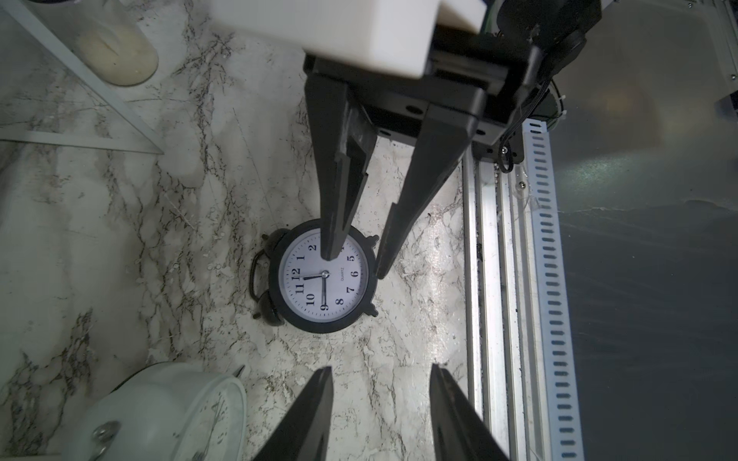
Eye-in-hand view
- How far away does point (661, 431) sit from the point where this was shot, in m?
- approx. 0.305 m
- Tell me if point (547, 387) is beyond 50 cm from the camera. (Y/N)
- N
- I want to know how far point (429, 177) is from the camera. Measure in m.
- approx. 0.116 m
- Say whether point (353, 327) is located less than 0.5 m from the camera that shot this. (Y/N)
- Y
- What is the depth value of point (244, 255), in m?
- approx. 0.272 m
